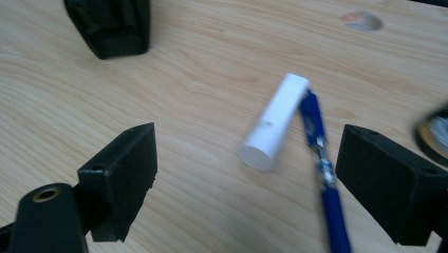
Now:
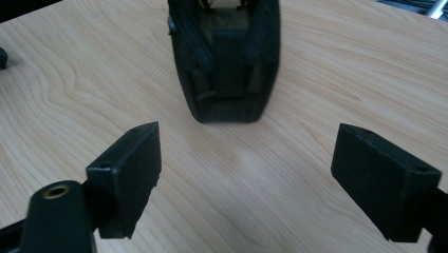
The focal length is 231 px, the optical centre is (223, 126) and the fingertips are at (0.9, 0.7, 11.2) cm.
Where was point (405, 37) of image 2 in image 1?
out of view
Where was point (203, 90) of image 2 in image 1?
[89, 24]
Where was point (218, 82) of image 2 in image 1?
[98, 15]
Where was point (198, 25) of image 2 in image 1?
out of view
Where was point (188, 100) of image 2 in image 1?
[84, 38]
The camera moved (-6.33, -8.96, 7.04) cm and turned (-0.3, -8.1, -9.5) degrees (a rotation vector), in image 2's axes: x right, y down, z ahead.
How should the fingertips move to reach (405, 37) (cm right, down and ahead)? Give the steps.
In image 1: out of view, so can't triangulate
Estimated depth ≈ 26.0 cm
Right of the camera ≈ 20.7 cm
Down from the camera ≈ -10.2 cm
Offset = (right, down, depth) - fingertips = (20.7, -10.2, 26.0) - (0.9, 0.7, 11.2) = (19.8, -10.9, 14.8) cm
Is that point where the fingertips would close? no
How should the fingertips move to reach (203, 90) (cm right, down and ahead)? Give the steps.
In image 1: (89, 24)
Lens distortion: small
With the camera's turn undone = (89, 24) rotated by (0.3, 8.1, 9.5) degrees = (146, 12)
Shift in y = 12 - 90 = -78 px
Pixels from centre = 12 - 126 = -114 px
Depth = (focal length · move down - pixels from centre · move ahead) / shift = (231 · (-8.96) - (-114) · 7.04) / (-78) = (-2069.76 - (-802.56)) / (-78) = -1267.2 / (-78) = 16.2 cm
Right of the camera = (x - centre x) · depth / focal length = (203 - 223) · 16.2 / 231 = -1.4 cm
Down from the camera = (y - centre y) · depth / focal length = (90 - 126) · 16.2 / 231 = -2.5 cm
Offset = (right, down, depth) - fingertips = (-1.4, -2.5, 16.2) - (0.9, 0.7, 11.2) = (-2.3, -3.2, 5.0) cm
Is that point where the fingertips would close? no
